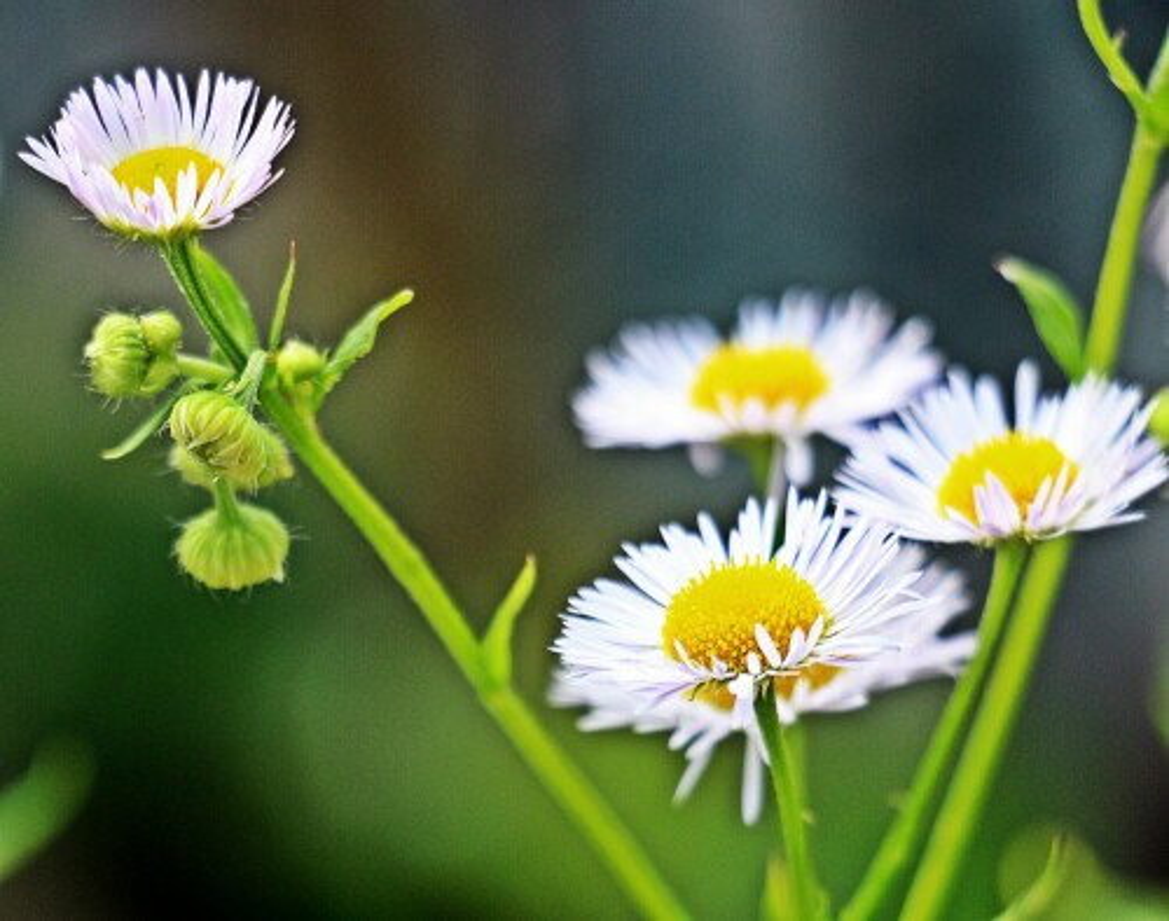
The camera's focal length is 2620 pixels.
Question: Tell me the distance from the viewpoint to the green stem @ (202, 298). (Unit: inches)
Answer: 4.7 inches

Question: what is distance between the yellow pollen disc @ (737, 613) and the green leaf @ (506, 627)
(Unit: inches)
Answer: 0.5 inches

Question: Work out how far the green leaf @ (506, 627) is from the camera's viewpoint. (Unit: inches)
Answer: 5.1 inches

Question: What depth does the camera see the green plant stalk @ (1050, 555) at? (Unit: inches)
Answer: 5.4 inches

